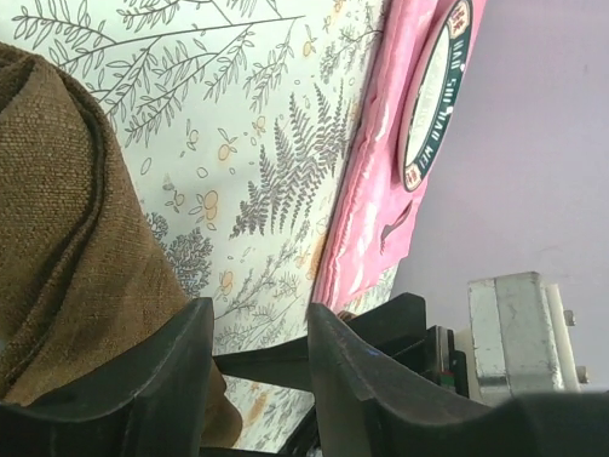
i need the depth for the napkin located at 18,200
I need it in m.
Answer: 0.099
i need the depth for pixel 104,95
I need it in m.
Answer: 0.156
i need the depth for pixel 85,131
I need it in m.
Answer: 0.111
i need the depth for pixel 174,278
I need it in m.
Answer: 0.181
